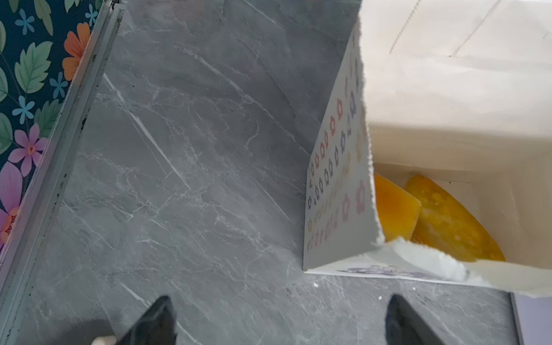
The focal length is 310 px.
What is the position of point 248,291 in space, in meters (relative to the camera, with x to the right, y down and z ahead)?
(-0.029, 0.116, 0.349)

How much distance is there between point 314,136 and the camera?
1.332 feet

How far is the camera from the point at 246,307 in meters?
0.345

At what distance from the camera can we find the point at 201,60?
1.437ft

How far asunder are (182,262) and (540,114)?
0.351 m

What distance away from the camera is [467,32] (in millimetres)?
160

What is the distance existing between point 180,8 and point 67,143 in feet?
0.795

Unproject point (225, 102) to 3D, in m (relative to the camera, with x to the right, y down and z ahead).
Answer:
(-0.069, -0.089, 0.417)

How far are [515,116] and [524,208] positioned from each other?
0.122m

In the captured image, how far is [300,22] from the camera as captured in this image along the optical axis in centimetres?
46.5

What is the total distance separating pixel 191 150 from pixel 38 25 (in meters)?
0.261

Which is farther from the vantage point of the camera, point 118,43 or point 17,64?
point 118,43

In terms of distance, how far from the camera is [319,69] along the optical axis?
1.439 ft

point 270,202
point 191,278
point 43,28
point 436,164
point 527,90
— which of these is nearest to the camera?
point 527,90

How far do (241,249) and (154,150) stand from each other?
0.157 metres

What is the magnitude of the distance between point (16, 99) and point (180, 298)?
12.08 inches

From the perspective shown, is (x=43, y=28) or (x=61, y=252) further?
(x=43, y=28)

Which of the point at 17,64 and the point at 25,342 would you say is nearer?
the point at 25,342

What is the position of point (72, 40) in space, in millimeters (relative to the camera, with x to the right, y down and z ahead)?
(-311, -190, 469)

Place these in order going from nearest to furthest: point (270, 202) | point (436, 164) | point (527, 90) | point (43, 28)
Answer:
point (527, 90) → point (436, 164) → point (270, 202) → point (43, 28)

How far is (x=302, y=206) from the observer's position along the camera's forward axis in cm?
37.8

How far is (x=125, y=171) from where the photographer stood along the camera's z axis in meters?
0.385

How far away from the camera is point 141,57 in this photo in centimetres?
43.6
